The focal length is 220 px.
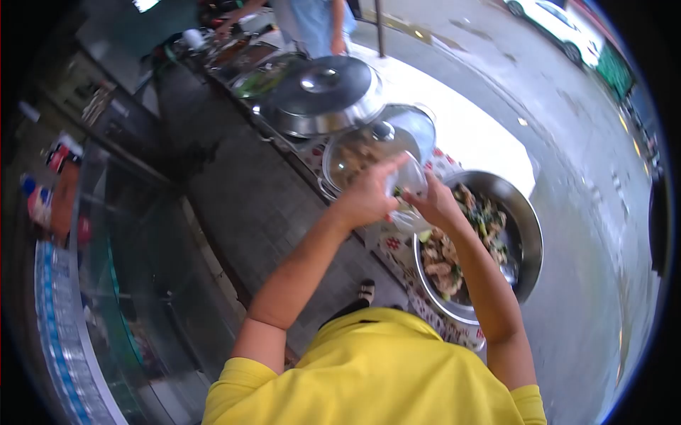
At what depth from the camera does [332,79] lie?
20.88 inches

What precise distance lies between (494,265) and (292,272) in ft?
0.970

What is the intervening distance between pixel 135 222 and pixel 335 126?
7.050 ft

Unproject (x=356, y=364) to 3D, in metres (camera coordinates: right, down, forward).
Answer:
(0.026, 0.153, 0.196)

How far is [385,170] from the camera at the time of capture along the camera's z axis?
29.3 centimetres

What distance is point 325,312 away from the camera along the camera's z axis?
1.274 m

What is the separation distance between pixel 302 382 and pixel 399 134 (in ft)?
1.796

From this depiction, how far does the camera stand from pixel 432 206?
0.319m

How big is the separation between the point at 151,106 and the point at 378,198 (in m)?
3.417

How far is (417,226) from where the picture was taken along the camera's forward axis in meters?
0.480

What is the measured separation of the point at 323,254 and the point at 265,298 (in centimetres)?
10.9

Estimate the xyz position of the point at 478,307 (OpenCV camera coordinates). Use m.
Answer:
(0.226, 0.134, 0.262)

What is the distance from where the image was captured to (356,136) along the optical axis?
0.551 meters

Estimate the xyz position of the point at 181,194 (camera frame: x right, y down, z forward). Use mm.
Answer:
(-1309, -228, 1559)

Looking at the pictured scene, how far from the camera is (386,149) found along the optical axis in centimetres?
52.1

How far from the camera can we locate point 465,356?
0.628ft

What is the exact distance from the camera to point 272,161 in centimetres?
168.1
